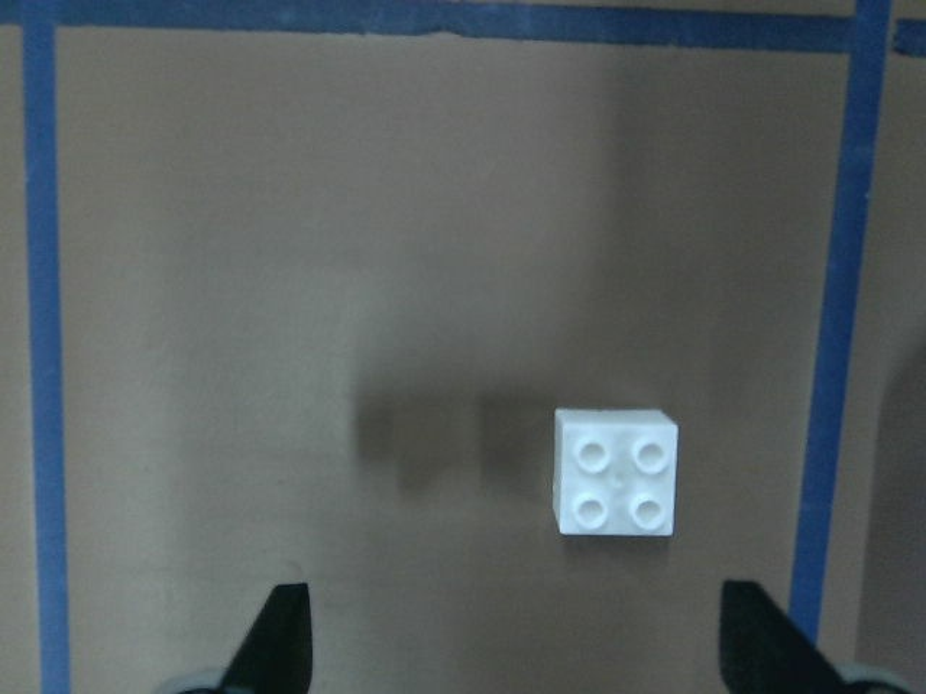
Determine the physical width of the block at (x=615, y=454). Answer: About 3.2 centimeters.
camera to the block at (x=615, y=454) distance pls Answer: About 17.7 centimeters.
